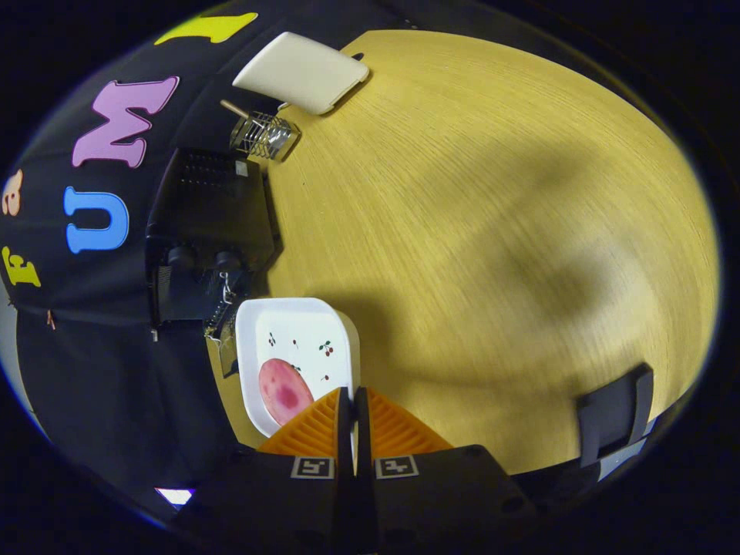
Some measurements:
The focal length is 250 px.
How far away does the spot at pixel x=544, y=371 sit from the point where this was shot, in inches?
4.7 inches.

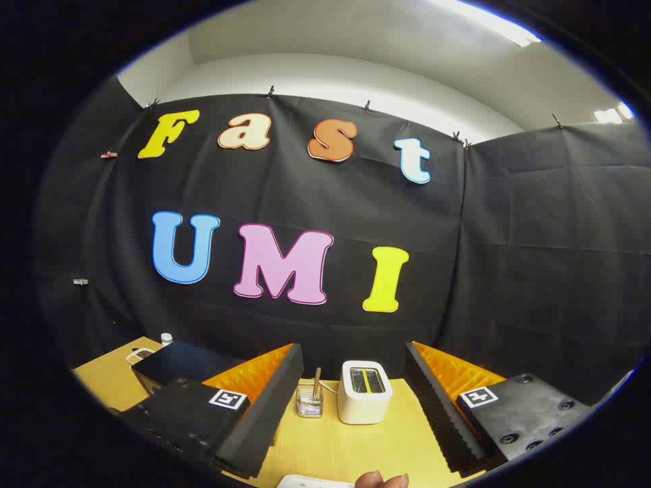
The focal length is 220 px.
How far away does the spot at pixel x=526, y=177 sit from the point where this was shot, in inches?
25.2 inches.

